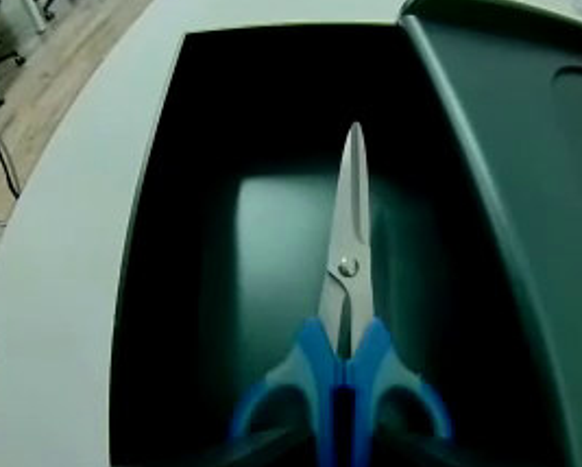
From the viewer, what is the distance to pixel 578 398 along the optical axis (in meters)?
0.050

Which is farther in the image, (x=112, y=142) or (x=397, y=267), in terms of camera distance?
(x=112, y=142)

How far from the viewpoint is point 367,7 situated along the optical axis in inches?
10.82

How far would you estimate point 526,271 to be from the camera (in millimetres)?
66

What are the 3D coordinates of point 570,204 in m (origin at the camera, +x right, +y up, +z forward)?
(0.081, 0.011, 0.076)

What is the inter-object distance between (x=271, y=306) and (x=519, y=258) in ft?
0.321

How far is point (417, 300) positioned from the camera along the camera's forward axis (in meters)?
0.134

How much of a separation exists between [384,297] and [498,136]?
0.261 ft

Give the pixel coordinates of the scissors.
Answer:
(347,295)

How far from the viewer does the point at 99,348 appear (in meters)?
0.135

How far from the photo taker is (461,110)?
0.095m

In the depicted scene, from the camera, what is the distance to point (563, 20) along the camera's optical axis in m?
0.115

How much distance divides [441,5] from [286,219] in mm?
119

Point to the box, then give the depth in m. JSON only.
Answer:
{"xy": [171, 234], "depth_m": 0.122}

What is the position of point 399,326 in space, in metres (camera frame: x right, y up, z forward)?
(0.045, -0.039, 0.129)

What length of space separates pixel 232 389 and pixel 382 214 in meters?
0.103

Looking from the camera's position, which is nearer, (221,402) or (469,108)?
(469,108)

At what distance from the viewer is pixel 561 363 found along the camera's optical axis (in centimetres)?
5.4

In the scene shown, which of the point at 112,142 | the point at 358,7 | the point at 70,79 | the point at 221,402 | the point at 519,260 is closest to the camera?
the point at 519,260
